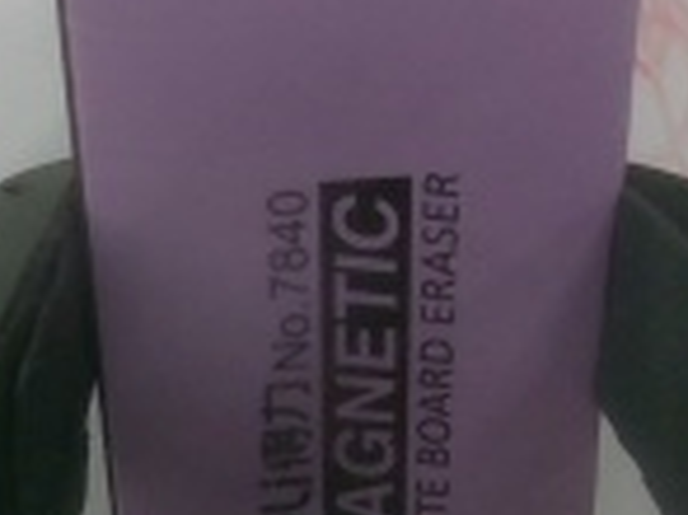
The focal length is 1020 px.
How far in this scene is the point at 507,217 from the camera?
8.9 centimetres

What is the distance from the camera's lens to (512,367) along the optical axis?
0.092 metres

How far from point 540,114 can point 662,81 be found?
12.9cm

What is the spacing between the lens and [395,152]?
0.086 m

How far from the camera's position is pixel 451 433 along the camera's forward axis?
0.093 metres

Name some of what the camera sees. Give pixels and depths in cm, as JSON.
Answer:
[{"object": "purple magnetic whiteboard eraser", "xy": [358, 245], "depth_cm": 8.8}]

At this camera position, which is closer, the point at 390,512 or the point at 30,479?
the point at 30,479

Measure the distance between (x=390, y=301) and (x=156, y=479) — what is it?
2.6cm

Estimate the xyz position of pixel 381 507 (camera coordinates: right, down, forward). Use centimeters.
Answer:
(0.3, 2.2, 9.4)

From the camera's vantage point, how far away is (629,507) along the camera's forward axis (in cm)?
19.8

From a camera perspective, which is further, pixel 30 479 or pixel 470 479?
pixel 470 479

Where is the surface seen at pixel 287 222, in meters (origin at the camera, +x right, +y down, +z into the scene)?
(-0.005, -0.003, 0.086)

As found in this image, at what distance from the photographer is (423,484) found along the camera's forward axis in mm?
94

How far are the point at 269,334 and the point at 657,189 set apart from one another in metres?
0.036

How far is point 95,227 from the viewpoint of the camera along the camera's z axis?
8.5 centimetres

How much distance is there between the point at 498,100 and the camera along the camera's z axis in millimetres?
87

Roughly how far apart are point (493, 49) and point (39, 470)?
0.162ft
